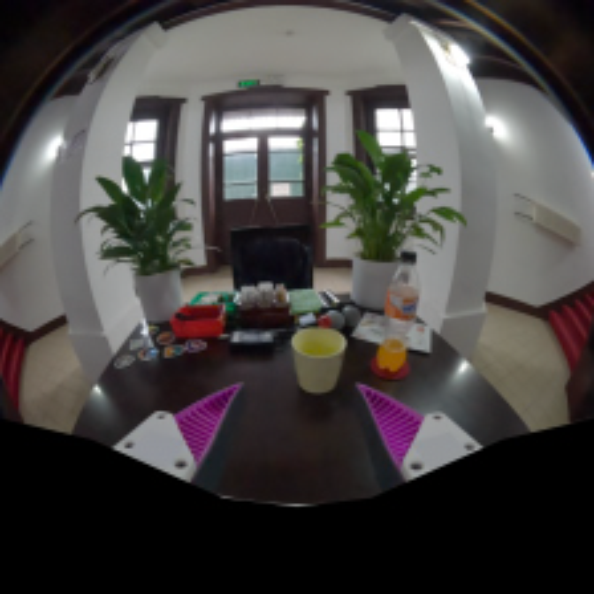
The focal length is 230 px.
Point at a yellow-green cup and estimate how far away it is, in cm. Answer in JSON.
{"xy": [319, 359], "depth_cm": 29.6}
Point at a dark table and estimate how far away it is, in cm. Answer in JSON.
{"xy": [293, 457], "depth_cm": 22.5}
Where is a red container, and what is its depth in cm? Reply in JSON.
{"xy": [197, 322], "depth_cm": 47.1}
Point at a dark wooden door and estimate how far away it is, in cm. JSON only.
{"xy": [266, 160], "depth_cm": 312.8}
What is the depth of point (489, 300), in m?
2.162
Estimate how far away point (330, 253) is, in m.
3.637
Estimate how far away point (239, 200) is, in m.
3.294
